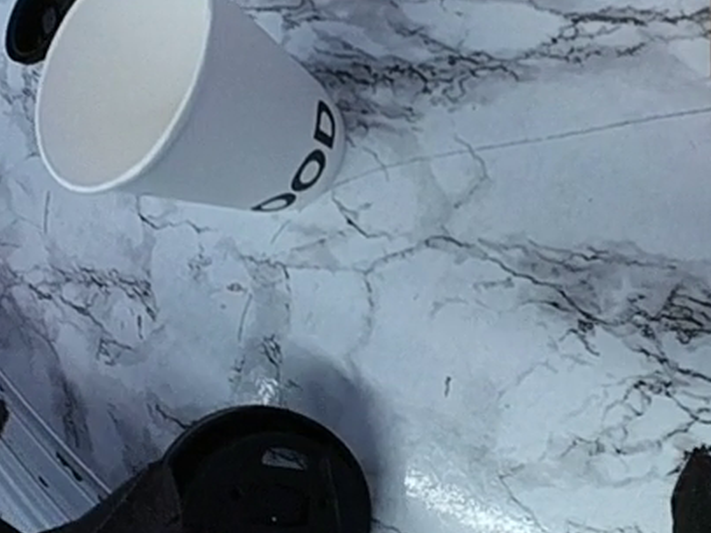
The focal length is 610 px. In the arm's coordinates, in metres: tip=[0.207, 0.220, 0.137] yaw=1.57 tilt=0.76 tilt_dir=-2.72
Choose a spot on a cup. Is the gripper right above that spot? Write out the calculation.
Cup: at (193, 100)
Going straight down, the gripper lands at: (554, 408)
Offset right in the image ≈ -0.078 m
Offset up in the image ≈ 0.094 m
Image right, in the arm's axes = (cos(yaw), sin(yaw)) = (cos(1.57), sin(1.57)) = (0.001, 1.000)
Image up, in the arm's axes = (-sin(yaw), cos(yaw)) = (-1.000, 0.001)
Move = offset right × image right + offset up × image up = -0.078 × (0.001, 1.000) + 0.094 × (-1.000, 0.001) = (-0.094, -0.078) m
Target = tip + move = (0.207, 0.220) + (-0.094, -0.078) = (0.113, 0.142) m
Distance to move = √((-0.094)² + (-0.078)²) = 0.122 m
Lined up (within 0.02 m)? 0.122 ≥ 0.02, so no
